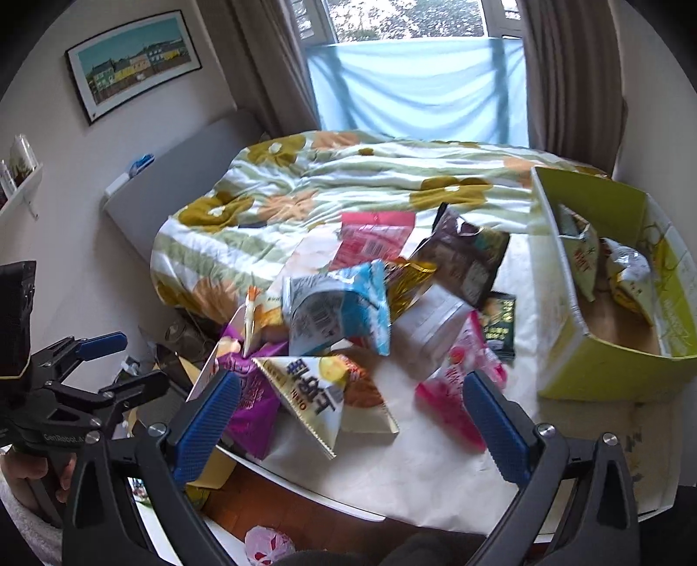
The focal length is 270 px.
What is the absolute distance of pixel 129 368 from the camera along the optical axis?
2.962 ft

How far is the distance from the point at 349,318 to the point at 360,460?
5.88 inches

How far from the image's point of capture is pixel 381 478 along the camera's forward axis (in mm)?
219

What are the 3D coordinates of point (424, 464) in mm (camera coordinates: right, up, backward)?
(73, -166, -218)

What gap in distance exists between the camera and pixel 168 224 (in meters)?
0.855

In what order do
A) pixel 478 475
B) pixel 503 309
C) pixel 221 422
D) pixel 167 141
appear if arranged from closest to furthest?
pixel 221 422 → pixel 478 475 → pixel 503 309 → pixel 167 141

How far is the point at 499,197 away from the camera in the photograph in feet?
2.415

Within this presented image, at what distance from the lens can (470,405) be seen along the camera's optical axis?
9.9cm

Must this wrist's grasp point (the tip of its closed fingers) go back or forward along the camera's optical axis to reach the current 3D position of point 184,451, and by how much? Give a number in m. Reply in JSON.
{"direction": "back", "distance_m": 0.069}

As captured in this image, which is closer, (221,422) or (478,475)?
(221,422)

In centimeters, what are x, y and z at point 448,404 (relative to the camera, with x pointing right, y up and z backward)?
(9.7, -10.8, -23.6)

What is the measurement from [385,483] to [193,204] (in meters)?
1.167

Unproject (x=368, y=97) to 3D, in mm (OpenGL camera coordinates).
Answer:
(105, 1181, -1265)

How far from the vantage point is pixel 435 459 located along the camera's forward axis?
0.218m

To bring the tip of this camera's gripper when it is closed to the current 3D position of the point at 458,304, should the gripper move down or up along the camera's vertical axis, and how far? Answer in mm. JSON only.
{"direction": "up", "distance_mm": 27}

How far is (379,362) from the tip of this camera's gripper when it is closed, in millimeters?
187

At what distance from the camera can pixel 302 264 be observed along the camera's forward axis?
456 millimetres

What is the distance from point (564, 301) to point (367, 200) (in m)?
0.795

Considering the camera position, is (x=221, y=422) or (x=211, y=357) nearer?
(x=221, y=422)

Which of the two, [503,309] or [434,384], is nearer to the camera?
[434,384]

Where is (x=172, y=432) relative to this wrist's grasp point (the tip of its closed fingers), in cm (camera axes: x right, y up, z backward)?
(-5.8, -0.7, 6.6)

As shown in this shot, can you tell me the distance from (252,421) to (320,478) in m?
0.095

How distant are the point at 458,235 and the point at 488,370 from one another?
0.169m

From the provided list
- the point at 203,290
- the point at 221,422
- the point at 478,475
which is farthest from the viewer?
the point at 203,290

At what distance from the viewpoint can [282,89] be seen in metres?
1.139

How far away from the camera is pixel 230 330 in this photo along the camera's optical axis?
0.322 metres

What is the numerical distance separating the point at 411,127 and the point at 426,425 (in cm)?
159.8
